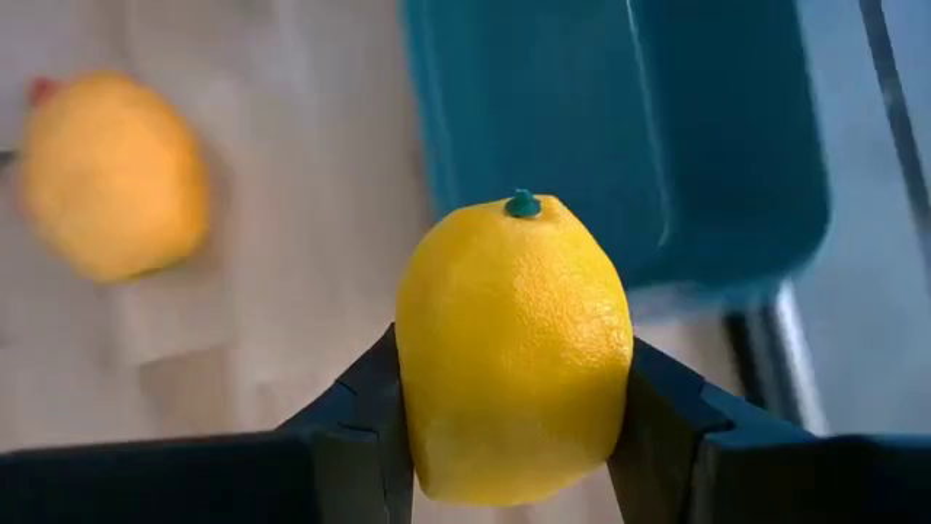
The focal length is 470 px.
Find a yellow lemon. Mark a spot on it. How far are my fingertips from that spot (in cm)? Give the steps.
Where the fingertips would meet: pixel (521, 345), depth ≈ 10.9 cm
Yellow lemon: pixel (515, 335), depth ≈ 7.3 cm
Forward = object depth − fingertip depth = 7.3 − 10.9 = -3.6 cm
Right of the fingertips ≈ -0.4 cm
Down from the fingertips ≈ -0.8 cm
Straight-line distance = √(forward² + right² + down²) = √((-3.6)² + (-0.4)² + (-0.8)²) = 3.7 cm
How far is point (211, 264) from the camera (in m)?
0.201
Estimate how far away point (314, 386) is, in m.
0.207
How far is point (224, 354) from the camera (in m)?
0.201
